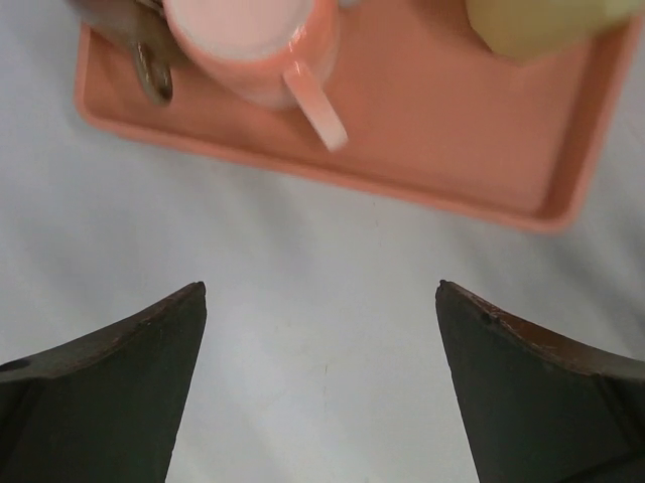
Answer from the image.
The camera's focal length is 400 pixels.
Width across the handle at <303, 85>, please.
0.6 in
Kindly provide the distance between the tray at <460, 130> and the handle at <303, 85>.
4.8 in
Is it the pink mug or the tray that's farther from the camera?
The tray
